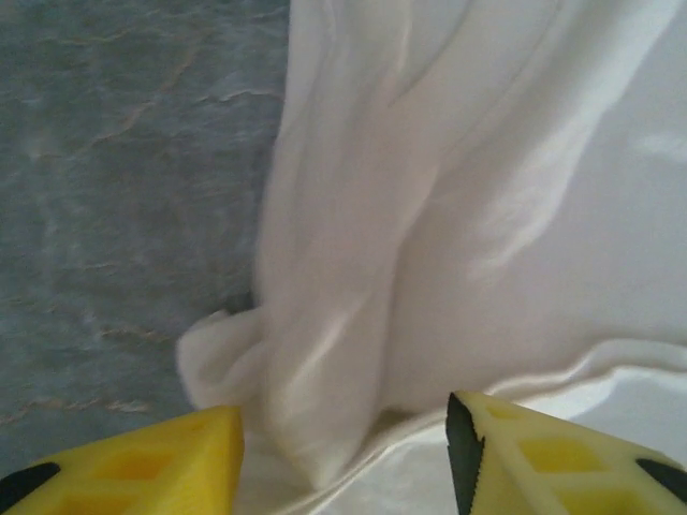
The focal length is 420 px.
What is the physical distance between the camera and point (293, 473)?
0.447 feet

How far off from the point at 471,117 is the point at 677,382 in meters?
0.10

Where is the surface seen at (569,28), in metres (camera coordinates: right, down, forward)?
(0.062, -0.062, 0.113)

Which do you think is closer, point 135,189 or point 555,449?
point 555,449

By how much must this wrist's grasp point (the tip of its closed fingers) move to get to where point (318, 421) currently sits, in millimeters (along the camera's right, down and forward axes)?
(-7, 16, 39)

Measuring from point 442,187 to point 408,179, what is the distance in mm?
10

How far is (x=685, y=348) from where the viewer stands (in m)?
0.13

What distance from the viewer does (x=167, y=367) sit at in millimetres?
137

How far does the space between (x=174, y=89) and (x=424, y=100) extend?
72 millimetres

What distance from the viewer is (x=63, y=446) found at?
144mm

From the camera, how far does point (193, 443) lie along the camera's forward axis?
0.235ft

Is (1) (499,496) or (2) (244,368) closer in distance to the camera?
(1) (499,496)

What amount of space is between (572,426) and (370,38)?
105mm

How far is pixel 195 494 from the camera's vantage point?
0.07 meters

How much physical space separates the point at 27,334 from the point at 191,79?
98 mm

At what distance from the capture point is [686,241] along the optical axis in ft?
0.40

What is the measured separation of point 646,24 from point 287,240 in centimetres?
11.4

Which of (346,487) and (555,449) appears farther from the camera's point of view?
(346,487)

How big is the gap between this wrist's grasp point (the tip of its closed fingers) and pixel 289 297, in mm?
45

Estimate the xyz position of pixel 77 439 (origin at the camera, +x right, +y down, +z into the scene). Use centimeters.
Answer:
(-8.9, 6.2, 14.3)

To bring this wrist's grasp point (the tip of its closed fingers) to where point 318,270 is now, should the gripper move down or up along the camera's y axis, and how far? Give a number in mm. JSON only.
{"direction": "up", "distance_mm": 31}

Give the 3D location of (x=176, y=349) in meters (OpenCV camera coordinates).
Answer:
(-0.052, 0.029, 0.135)

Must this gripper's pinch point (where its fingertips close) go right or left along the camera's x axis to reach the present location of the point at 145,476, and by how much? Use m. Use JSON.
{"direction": "left", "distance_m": 0.034}

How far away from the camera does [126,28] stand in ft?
0.39

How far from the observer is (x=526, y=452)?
0.228ft
